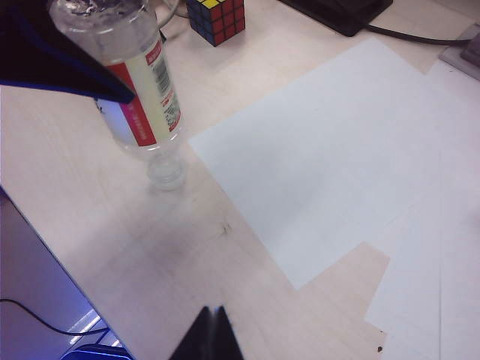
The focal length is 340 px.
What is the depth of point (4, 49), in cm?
18.5
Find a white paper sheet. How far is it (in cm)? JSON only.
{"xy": [320, 163], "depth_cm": 38.2}
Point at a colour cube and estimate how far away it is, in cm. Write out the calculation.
Pixel: (217, 19)
Opposite edges: (190, 23), (244, 23)
Size in the image = 244 - 190 = 54 px
True size ≈ 7.8 cm
Depth = focal length × true size / size in the image = 340 × 7.8 / 54 = 49.1 cm
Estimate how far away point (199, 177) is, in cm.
38.1
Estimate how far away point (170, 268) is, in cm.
33.3
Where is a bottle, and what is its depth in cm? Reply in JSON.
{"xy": [117, 31], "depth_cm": 20.6}
